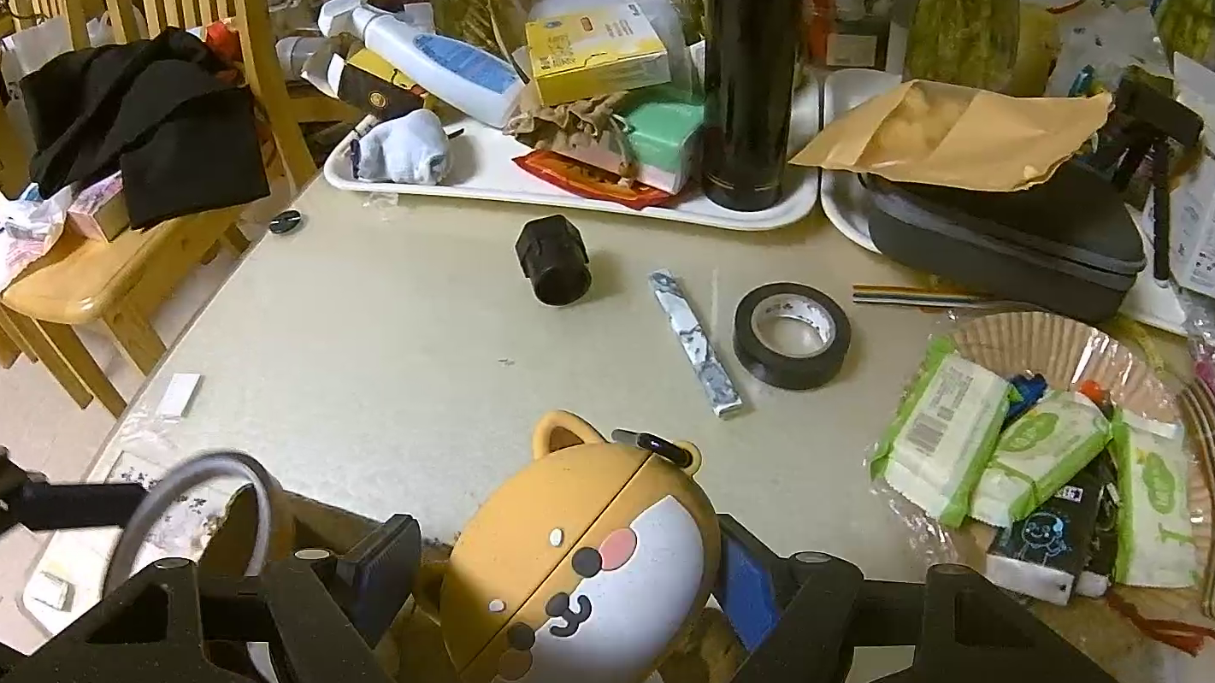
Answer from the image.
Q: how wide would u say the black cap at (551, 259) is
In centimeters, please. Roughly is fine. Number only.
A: 4
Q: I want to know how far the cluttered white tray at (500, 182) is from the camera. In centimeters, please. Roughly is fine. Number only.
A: 50
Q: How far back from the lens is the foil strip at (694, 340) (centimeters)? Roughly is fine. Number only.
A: 37
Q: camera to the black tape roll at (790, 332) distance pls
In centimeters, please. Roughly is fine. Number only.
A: 38
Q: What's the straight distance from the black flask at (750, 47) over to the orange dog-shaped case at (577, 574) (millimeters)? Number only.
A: 364
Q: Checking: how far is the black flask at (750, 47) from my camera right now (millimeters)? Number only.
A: 356
